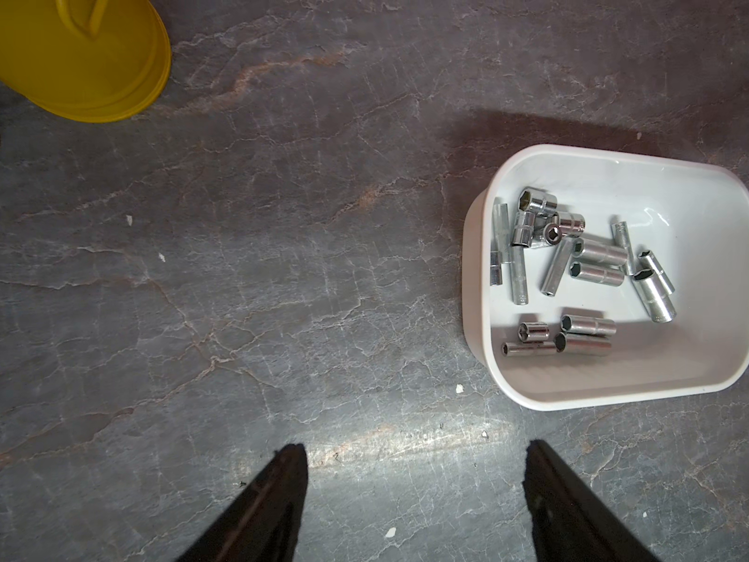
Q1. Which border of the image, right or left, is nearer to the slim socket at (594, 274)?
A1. Right

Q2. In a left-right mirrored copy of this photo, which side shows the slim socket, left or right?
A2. Left

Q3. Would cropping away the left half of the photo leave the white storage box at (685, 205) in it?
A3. Yes

